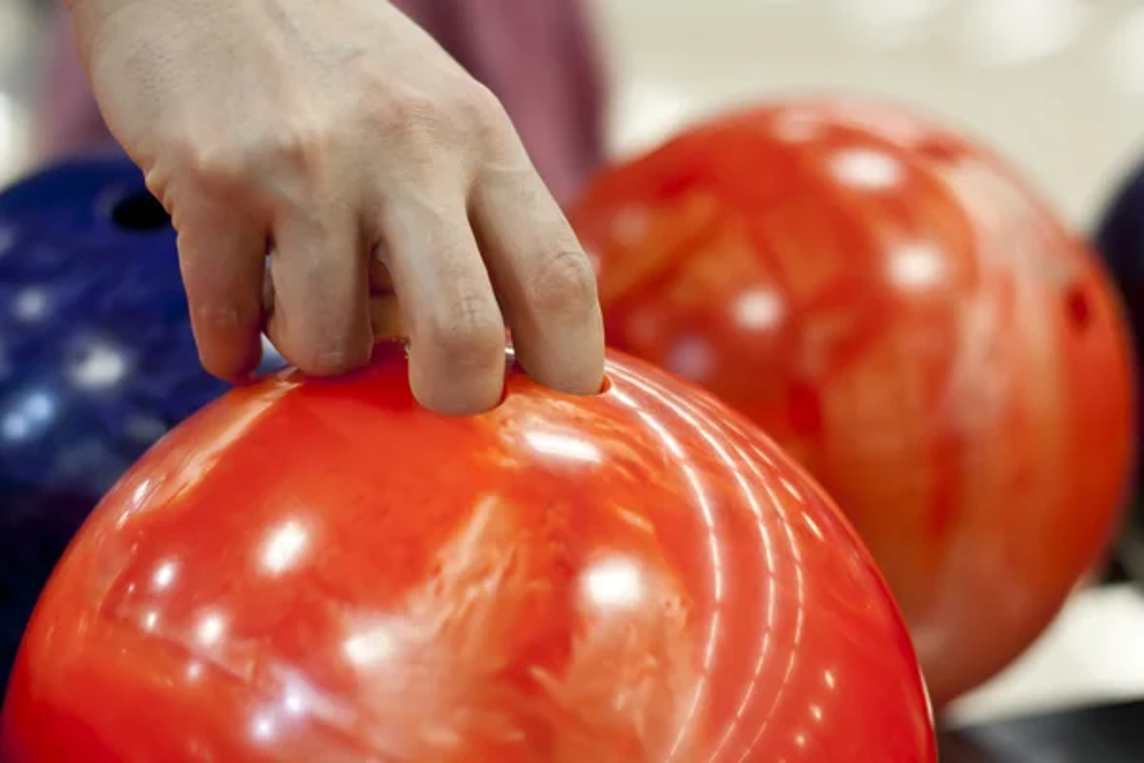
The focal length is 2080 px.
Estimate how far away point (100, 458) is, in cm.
69.5
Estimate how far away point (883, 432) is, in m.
0.722
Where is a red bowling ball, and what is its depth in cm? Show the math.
Position in the image: (887, 348)
Edge pixels: (687, 136), (1093, 559)
Span in the image = √((1093 - 687)² + (559 - 136)²) = 586 px
Physical span ≈ 20.9 cm
Depth = focal length · physical span / span in the image = 2080 · 20.9 / 586 = 74.2 cm
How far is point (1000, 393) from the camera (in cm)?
73.3
